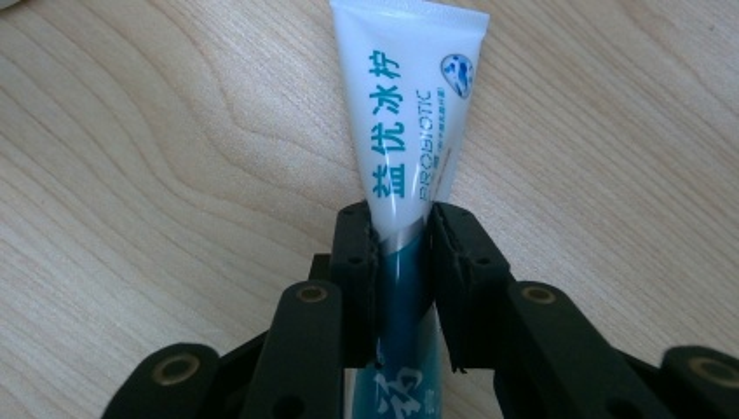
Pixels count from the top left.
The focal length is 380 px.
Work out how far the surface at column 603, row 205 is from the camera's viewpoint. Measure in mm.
119 millimeters

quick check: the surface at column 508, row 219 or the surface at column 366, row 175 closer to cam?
the surface at column 366, row 175

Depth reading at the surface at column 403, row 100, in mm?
86 millimeters

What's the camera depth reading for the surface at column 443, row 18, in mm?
89 millimeters

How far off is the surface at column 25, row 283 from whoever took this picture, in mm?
115 millimeters

